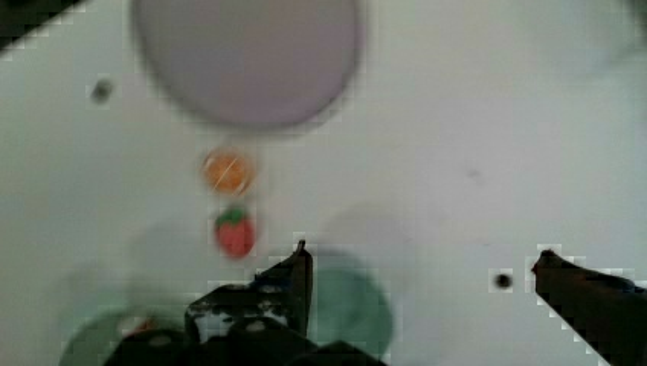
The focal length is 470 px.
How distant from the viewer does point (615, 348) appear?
126 millimetres

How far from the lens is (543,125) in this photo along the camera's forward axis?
0.523 meters

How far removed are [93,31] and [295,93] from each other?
23.3 cm

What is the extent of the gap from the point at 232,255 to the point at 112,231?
0.439 ft

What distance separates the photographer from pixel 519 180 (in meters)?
0.521

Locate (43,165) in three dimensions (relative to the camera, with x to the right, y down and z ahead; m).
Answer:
(-0.314, -0.014, 0.517)

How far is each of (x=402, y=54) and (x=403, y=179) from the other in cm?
13.9

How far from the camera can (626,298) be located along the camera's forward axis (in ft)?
0.401

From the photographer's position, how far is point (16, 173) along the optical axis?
51.7 centimetres

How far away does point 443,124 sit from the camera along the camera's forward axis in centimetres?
52.2

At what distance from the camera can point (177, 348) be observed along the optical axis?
0.093 m

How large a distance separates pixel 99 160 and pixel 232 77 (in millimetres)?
172

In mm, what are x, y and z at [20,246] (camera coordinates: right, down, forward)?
(-338, 75, 514)

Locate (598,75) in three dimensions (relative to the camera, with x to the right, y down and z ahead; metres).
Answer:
(0.298, -0.114, 0.525)

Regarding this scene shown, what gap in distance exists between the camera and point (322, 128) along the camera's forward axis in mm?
522

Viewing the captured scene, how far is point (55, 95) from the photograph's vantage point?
1.704 ft

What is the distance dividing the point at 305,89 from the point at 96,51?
9.23 inches

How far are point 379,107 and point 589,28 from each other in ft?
0.824
